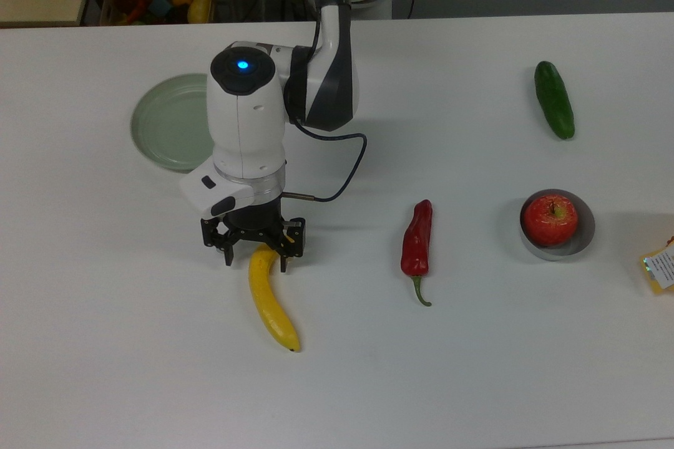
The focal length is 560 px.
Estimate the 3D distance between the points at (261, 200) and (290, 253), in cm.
14.3
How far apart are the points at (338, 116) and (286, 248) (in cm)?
22.9
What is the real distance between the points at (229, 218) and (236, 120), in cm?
18.1
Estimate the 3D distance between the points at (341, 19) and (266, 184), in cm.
22.3
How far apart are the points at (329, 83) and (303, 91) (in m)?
0.033
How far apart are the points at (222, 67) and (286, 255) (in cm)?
31.3
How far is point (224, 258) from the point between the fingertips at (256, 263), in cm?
4.8
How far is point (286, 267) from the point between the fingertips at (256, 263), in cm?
4.9
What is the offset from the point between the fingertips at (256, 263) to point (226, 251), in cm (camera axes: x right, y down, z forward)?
-3.5, -2.1, -3.6
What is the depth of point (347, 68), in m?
0.696
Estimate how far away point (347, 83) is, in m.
0.694
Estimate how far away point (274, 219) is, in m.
0.761
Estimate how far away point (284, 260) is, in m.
0.836
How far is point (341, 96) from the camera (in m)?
0.691
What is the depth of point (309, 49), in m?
0.703
